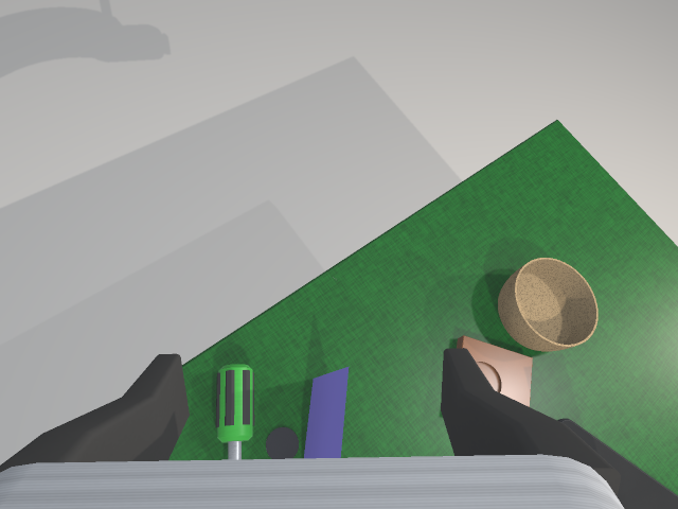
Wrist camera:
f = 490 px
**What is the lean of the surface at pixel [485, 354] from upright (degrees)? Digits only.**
90

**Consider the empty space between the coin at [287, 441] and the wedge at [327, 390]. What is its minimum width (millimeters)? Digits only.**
5

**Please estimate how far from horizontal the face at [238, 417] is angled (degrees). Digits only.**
7

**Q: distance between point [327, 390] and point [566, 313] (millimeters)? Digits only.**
252

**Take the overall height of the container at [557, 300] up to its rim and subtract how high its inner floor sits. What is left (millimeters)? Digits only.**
29

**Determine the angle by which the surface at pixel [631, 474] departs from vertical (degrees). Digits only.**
90

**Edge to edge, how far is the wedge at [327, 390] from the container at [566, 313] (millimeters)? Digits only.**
169

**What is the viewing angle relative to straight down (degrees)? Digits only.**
27

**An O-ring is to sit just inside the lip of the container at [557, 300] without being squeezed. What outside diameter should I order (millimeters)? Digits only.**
79

